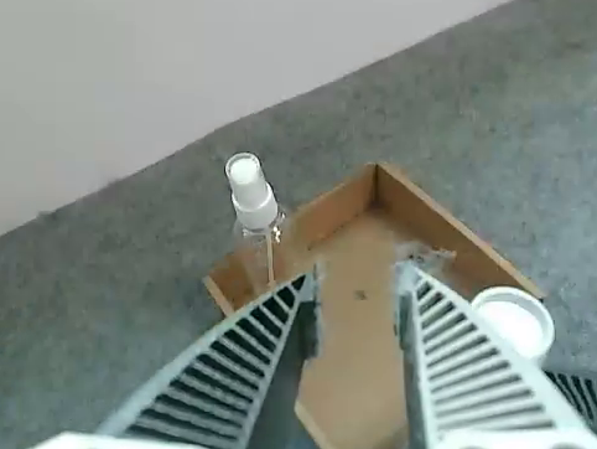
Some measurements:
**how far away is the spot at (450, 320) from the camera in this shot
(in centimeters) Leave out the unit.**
10.9

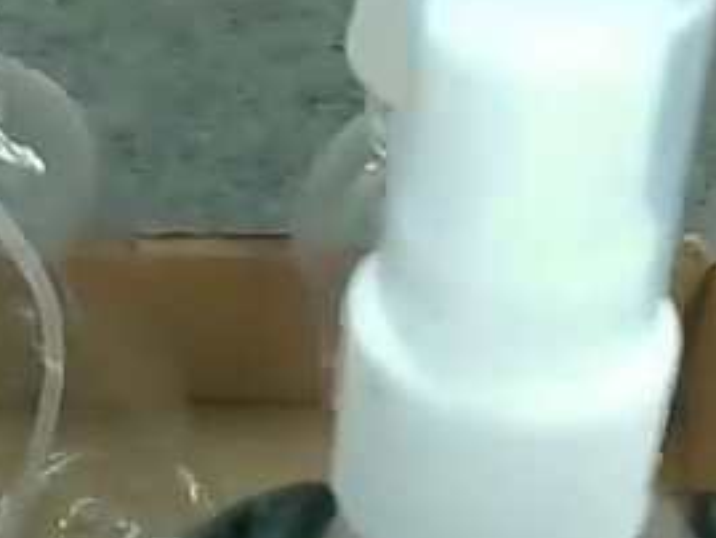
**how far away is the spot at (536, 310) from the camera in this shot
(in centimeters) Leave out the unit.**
7.5

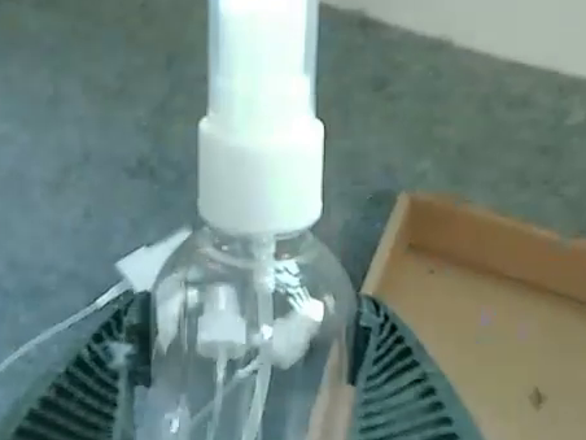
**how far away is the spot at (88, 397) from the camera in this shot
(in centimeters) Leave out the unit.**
9.0

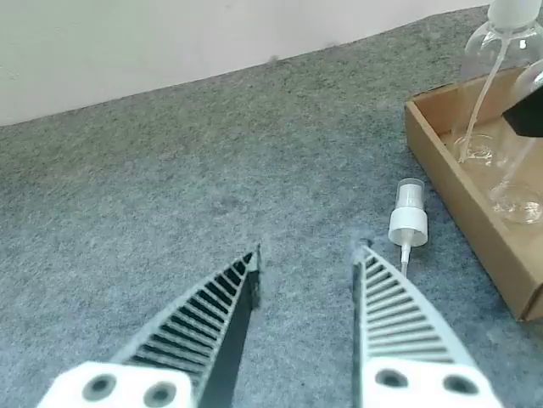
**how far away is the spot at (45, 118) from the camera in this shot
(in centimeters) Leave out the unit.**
47.7

